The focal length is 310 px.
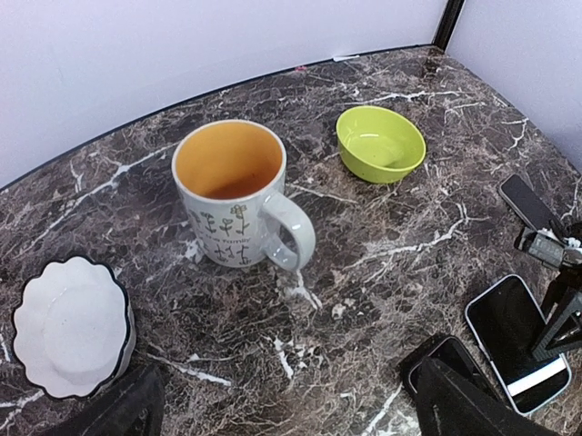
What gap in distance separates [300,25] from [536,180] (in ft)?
1.61

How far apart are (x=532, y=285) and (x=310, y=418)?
0.32m

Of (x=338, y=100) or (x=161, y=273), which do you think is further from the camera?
(x=338, y=100)

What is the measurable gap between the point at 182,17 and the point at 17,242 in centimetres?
38.0

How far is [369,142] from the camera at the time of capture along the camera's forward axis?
0.40m

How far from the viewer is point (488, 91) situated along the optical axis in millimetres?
546

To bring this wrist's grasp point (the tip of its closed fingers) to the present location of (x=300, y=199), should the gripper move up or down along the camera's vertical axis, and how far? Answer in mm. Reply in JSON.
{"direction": "up", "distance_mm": 77}

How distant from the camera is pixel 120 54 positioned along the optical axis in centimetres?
35.3

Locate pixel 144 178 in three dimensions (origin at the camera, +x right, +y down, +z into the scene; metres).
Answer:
(-0.176, -0.052, 0.365)

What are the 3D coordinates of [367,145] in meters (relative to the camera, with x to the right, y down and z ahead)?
(0.111, -0.098, 0.395)

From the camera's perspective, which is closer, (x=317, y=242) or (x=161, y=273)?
(x=161, y=273)

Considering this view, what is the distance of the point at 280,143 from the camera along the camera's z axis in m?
0.24

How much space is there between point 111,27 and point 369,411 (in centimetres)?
53.1

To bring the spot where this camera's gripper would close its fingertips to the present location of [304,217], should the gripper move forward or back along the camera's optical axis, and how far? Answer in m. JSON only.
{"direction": "forward", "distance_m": 0.131}

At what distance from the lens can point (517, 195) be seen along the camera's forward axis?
37.8cm

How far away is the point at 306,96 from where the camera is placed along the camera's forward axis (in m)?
0.47

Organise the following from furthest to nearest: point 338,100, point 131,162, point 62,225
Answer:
point 338,100, point 131,162, point 62,225

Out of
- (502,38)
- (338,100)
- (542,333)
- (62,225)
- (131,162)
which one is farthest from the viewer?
(502,38)

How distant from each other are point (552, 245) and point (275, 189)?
0.870 ft

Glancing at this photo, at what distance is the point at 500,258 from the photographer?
328mm

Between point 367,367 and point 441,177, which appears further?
point 441,177

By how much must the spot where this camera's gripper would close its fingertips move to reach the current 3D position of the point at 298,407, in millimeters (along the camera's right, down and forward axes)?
(11, 111, 149)

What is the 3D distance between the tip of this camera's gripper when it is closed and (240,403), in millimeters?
187

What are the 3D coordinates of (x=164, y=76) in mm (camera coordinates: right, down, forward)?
(-183, -219, 420)

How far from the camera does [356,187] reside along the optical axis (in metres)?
0.37

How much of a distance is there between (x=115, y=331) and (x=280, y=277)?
6.77 inches

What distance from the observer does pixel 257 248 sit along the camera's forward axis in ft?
0.90
